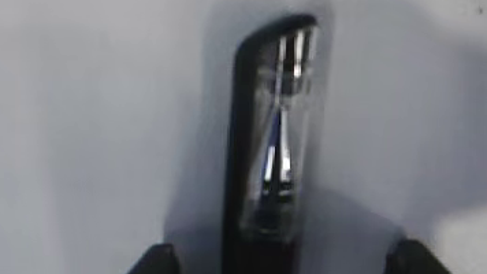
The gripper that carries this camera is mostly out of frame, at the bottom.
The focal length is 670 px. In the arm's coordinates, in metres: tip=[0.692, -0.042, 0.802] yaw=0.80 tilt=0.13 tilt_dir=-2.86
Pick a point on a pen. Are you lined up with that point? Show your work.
Pen: at (272, 174)
Going straight down, the gripper lands at: (278, 261)
Gap right in the image ~ 0.000 m
Gap up in the image ~ 0.019 m
Image right, in the arm's axes = (cos(yaw), sin(yaw)) = (cos(0.80), sin(0.80)) = (0.697, 0.717)
Image up, in the arm's axes = (-sin(yaw), cos(yaw)) = (-0.717, 0.697)
Move = gap right * image right + gap up * image up = 0.000 * (0.697, 0.717) + 0.019 * (-0.717, 0.697) = (-0.014, 0.013) m
New position = tip + move = (0.692, -0.042) + (-0.014, 0.013) = (0.678, -0.029) m
Length of the move = sqrt((-0.014)**2 + 0.013**2) = 0.019 m
Lined up (within 0.02 m)? 0.019 < 0.02, so yes
